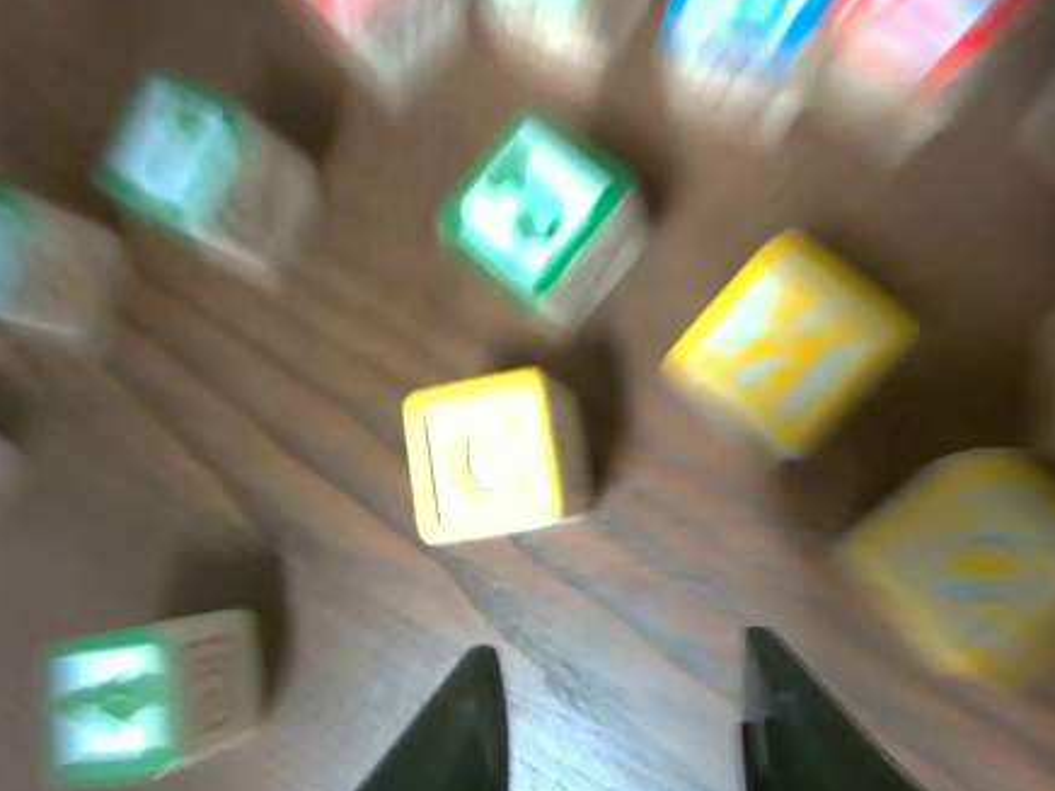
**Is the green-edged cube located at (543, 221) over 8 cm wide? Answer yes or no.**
no

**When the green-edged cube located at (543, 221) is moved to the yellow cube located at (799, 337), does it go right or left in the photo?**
right

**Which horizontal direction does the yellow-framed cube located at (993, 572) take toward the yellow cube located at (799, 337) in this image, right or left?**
left

